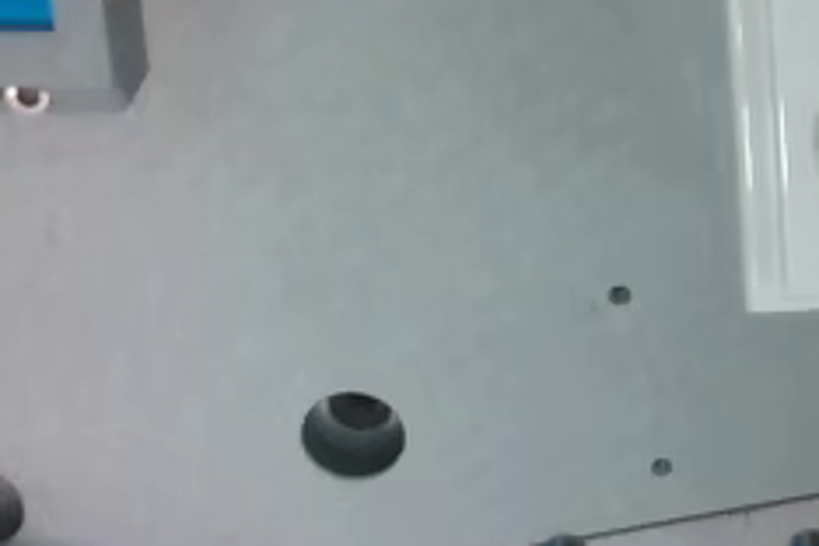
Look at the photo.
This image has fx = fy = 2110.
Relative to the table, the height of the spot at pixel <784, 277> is 5.0 cm.
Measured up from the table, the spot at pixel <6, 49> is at 3.9 cm.
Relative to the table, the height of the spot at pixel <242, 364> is 0.0 cm.
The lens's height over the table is 31.6 cm.
